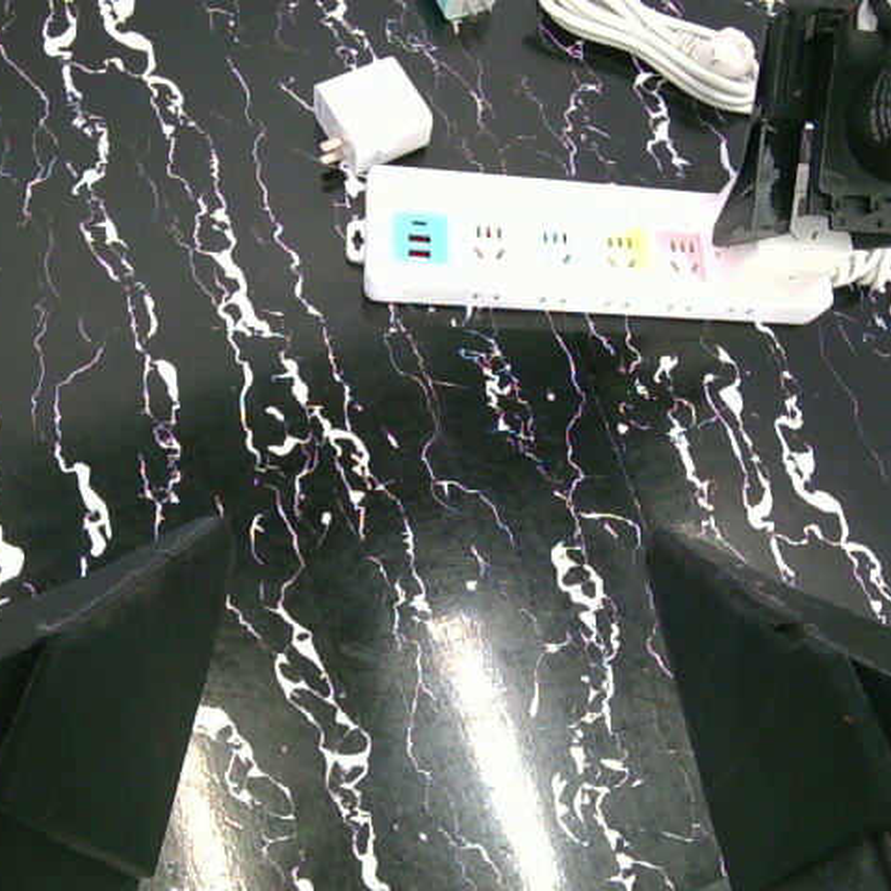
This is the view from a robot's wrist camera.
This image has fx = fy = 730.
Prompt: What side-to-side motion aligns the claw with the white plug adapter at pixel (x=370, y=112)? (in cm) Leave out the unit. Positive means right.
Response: -5.0

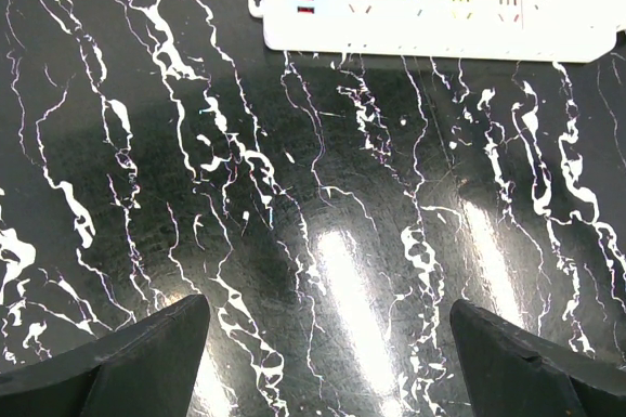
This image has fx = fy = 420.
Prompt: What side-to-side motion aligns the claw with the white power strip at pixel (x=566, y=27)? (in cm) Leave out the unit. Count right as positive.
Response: 19.4

